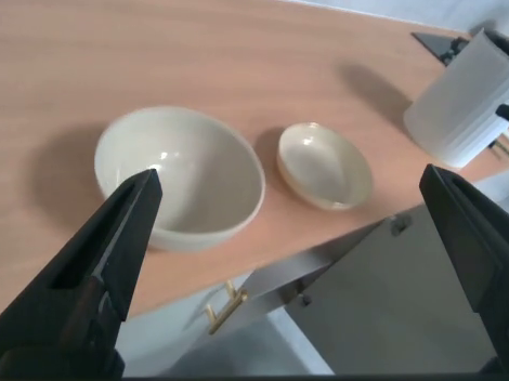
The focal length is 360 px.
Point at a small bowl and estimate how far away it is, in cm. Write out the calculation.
Pixel: (324, 169)
Edges: (280, 137), (366, 199)
Size in pixels = √((366 - 280)² + (199 - 137)²) = 106 px
True size ≈ 12.8 cm
Distance = focal length · true size / size in pixels = 360 · 12.8 / 106 = 43.5 cm
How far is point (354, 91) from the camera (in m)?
0.62
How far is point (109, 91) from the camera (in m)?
0.38
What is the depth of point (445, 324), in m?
0.72
